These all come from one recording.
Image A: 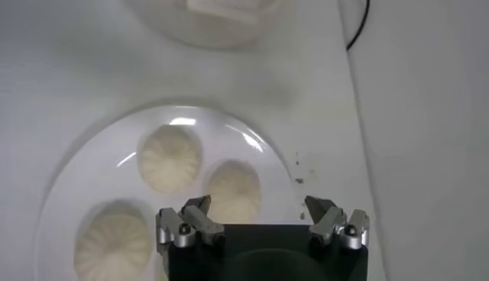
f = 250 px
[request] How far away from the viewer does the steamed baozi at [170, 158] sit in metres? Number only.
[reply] 0.340
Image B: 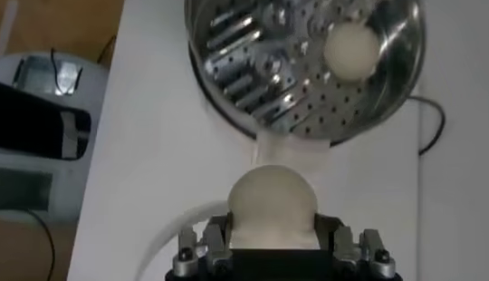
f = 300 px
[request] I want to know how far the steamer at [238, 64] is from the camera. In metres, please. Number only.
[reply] 0.401
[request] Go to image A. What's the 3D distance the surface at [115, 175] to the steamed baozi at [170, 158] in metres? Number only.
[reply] 0.068
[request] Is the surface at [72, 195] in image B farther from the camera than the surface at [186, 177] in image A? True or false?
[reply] True
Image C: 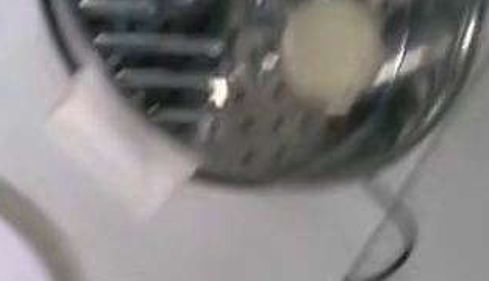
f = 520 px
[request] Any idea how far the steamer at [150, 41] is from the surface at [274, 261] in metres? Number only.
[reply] 0.282
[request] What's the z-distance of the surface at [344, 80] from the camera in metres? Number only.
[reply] 0.363
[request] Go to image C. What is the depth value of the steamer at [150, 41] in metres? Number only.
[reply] 0.344
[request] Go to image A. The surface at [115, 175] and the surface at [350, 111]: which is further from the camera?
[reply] surface at [350, 111]
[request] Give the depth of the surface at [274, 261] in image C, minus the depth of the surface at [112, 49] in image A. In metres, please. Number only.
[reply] 0.179
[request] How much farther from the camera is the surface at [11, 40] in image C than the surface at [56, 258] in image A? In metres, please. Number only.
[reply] 0.179
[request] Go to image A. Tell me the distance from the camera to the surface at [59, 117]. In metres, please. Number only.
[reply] 0.311
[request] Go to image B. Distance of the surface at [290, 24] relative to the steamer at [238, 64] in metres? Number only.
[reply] 0.097
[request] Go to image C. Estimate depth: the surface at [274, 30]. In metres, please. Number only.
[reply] 0.382
